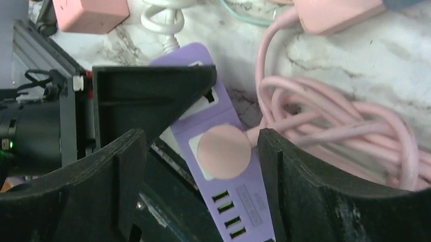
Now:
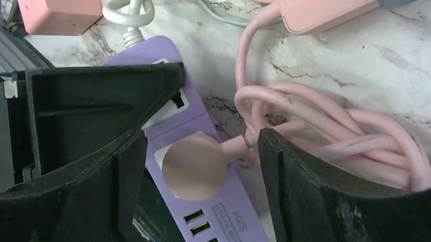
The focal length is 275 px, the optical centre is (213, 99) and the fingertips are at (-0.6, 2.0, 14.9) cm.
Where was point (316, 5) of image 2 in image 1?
[330, 9]
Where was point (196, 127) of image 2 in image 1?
[224, 118]
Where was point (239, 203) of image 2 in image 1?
[259, 185]
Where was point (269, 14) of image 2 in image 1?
[288, 18]
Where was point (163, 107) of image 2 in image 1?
[197, 101]
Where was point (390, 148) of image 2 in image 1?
[386, 132]
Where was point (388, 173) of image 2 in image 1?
[382, 153]
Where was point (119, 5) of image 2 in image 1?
[153, 12]
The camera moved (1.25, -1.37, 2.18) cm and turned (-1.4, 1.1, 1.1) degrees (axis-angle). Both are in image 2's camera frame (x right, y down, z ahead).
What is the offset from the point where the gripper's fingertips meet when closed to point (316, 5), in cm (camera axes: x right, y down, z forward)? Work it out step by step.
Same point in image 1: (330, 9)
Lens distortion: small
Corrected for the turn = (330, 9) rotated by (1.4, -1.1, -1.1) degrees = (323, 0)
Disparity in x = 323 - 316 = 7 px, too small to triangulate
Estimated depth ≈ 13.6 cm
Right of the camera = (x - centre x) * depth / focal length = (316 - 213) * 13.6 / 275 = 5.1 cm
Down from the camera = (y - centre y) * depth / focal length = (5 - 99) * 13.6 / 275 = -4.6 cm
Offset = (right, down, depth) - fingertips = (5.1, -4.6, 13.6) - (-0.6, 2.0, 14.9) = (5.7, -6.6, -1.3) cm
Would closing now pinch that exact spot? no
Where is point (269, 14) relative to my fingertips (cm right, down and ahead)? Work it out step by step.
Same point in image 1: (288, 18)
Lens distortion: small
Corrected for the turn = (288, 18) rotated by (1.4, -1.1, -1.1) degrees = (281, 10)
Disparity in x = 281 - 269 = 12 px
Pixels from centre = 281 - 213 = 68 px
Depth = (focal length * move right - pixels from centre * move ahead) / disparity = (275 * 1.25 - 68 * 2.18) / 12 = (343.75 - 148.24) / 12 = 195.51 / 12 = 16.3 cm
Right of the camera = (x - centre x) * depth / focal length = (269 - 213) * 16.3 / 275 = 3.3 cm
Down from the camera = (y - centre y) * depth / focal length = (14 - 99) * 16.3 / 275 = -5.0 cm
Offset = (right, down, depth) - fingertips = (3.3, -5.0, 16.3) - (-0.6, 2.0, 14.9) = (3.9, -7.0, 1.4) cm
Would closing now pinch that exact spot? no
